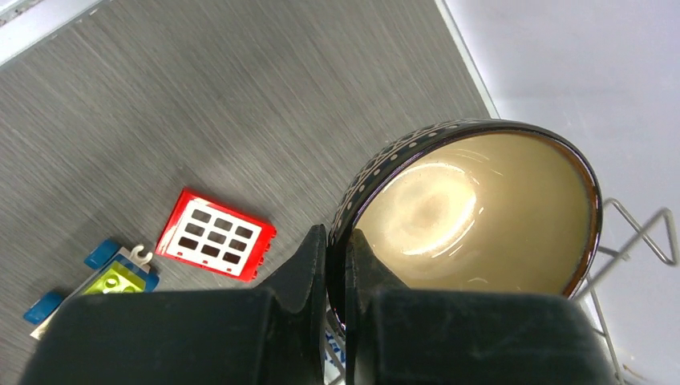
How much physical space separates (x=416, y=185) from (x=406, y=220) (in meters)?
0.018

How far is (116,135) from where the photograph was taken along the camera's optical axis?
1.031 ft

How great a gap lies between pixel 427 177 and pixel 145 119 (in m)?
0.280

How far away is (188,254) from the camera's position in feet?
1.069

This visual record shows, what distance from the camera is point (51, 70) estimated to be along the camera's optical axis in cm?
28.8

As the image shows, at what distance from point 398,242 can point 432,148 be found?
0.071 m

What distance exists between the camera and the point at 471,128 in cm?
11.4

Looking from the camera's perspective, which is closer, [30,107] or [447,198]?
[447,198]

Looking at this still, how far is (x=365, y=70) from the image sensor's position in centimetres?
40.2

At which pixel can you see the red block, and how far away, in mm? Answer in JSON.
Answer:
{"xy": [215, 233], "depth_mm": 334}

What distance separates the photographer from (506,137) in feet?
0.442

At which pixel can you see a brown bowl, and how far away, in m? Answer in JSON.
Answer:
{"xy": [481, 208], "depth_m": 0.171}

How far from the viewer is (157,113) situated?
0.325 metres

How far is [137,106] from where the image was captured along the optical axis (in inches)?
12.48

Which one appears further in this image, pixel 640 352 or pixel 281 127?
pixel 640 352

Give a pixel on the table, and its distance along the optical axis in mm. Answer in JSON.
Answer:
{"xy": [200, 103], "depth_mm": 338}

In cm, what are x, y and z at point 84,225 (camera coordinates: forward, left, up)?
(31.6, 23.5, -2.9)

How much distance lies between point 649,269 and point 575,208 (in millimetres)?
516

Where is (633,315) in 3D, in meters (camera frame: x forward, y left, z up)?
(0.607, -0.520, -0.214)
